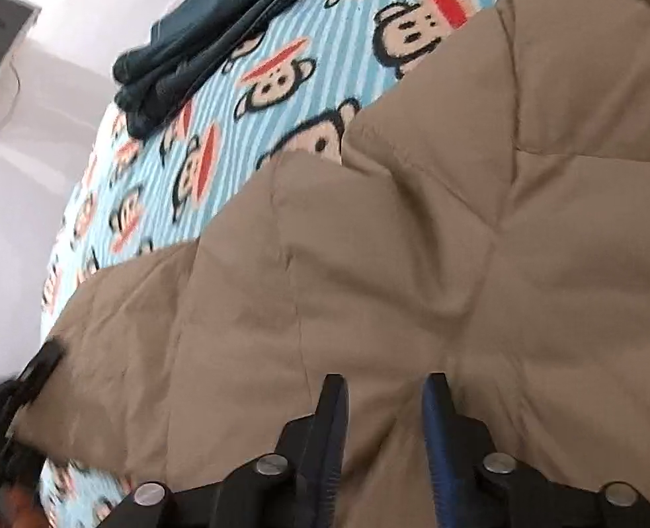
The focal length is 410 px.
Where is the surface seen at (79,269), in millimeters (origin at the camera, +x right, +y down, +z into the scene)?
(-343, 3, 490)

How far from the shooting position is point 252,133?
0.301 metres

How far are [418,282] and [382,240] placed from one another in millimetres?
23

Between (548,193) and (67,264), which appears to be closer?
(548,193)

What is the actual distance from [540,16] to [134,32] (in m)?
1.719

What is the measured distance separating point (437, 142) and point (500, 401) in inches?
4.05

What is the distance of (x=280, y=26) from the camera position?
347 mm

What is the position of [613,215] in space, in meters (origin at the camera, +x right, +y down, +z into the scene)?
(0.091, -0.017, 0.106)

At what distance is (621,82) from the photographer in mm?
109

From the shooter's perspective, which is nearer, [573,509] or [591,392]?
[573,509]

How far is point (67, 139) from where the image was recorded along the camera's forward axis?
1177 millimetres

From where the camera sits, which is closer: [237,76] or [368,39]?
[368,39]

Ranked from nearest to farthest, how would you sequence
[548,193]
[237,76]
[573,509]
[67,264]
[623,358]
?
[573,509] → [623,358] → [548,193] → [237,76] → [67,264]

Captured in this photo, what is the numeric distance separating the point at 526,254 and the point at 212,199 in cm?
24.7

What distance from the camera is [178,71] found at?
0.411 metres

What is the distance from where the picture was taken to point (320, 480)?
0.077 m

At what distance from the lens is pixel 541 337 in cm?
11.4

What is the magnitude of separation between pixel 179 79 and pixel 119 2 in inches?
55.45

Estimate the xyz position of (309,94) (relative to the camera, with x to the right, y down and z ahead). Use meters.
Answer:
(-0.014, -0.122, 0.276)

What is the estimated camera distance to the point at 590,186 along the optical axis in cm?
11.6

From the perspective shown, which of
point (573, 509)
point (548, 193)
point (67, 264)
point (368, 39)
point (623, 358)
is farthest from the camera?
point (67, 264)

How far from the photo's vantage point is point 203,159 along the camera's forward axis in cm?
34.1
